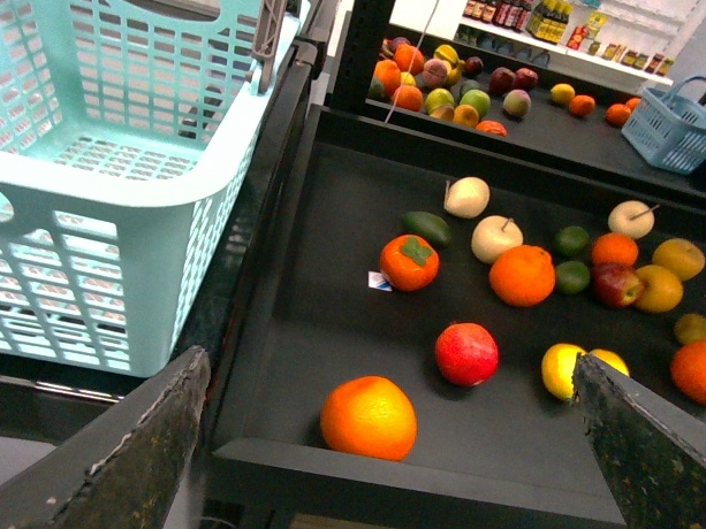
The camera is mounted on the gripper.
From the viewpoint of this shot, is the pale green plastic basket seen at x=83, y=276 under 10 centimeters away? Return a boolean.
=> false
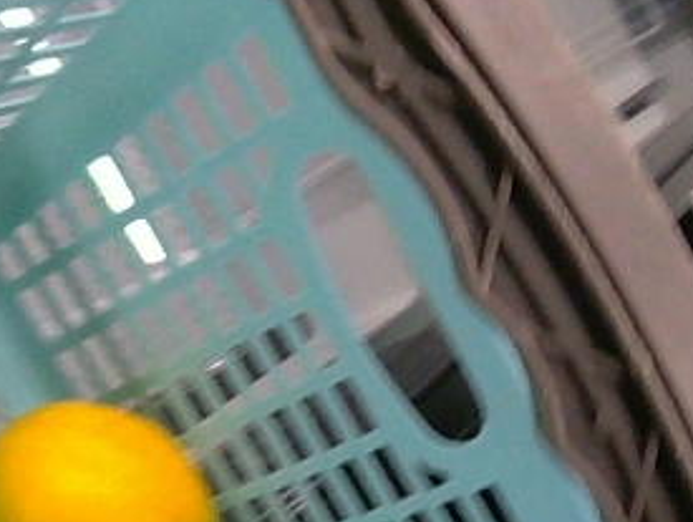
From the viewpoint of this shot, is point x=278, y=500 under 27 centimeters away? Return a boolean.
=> false
